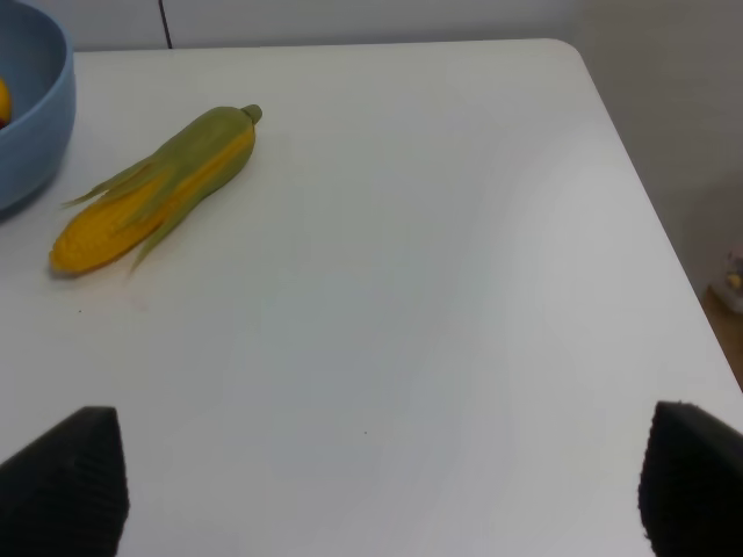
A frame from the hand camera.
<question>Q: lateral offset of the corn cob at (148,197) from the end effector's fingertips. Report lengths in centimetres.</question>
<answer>15.4 centimeters left.</answer>
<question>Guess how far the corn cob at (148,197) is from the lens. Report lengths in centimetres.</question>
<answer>48.0 centimeters.</answer>
